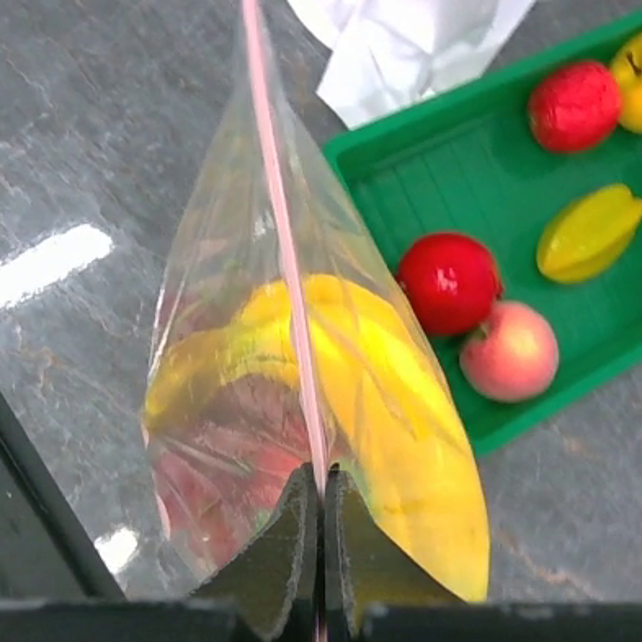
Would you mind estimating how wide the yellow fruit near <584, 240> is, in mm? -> 58 mm
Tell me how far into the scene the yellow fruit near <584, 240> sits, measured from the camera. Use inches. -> 19.5 in
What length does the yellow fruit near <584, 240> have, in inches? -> 3.7 in
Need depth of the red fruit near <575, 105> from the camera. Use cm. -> 48.7 cm
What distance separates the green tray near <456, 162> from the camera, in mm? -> 523 mm
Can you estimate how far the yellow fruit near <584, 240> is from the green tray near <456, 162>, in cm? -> 12.1 cm
